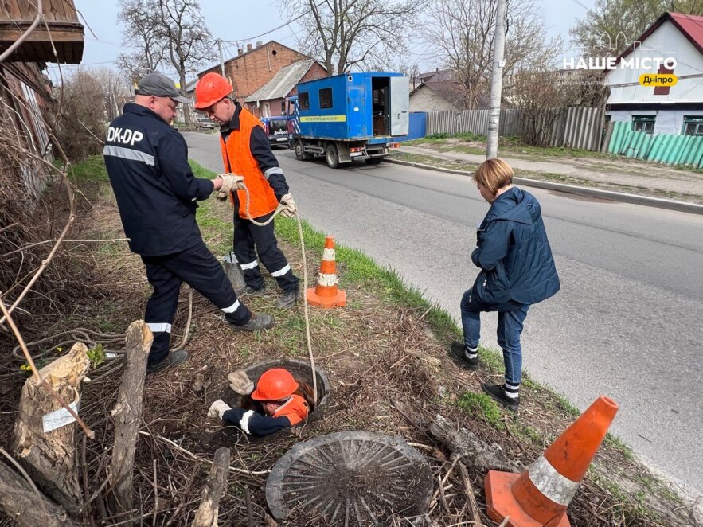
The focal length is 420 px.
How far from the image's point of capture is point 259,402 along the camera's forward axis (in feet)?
8.95

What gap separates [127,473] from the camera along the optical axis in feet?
5.17

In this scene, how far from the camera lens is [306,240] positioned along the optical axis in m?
5.77

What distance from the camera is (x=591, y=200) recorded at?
9.23 m

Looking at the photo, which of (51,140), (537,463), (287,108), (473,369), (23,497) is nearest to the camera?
(23,497)

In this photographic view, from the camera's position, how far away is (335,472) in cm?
204

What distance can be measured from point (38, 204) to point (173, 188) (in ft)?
5.82

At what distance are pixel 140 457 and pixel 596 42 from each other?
3432 cm

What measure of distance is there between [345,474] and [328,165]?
1373cm

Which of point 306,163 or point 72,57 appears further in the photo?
point 306,163

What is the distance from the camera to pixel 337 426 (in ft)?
8.15

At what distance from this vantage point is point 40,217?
3586 mm

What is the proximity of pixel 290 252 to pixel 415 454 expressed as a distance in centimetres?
363

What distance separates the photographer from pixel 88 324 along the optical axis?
3.60m

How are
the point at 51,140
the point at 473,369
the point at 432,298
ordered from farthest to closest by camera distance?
the point at 432,298 > the point at 473,369 > the point at 51,140

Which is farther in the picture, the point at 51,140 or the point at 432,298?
the point at 432,298

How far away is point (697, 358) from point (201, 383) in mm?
3864

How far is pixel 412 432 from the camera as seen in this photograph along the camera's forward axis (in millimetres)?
2441

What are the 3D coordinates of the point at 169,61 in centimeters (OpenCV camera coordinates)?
(-1998, -2212, 4556)

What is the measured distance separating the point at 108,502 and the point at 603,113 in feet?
59.0

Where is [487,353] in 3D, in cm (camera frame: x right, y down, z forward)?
(112, 75, 343)

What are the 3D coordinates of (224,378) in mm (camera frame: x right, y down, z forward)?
(-915, 826, 2986)

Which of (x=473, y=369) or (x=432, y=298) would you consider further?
(x=432, y=298)
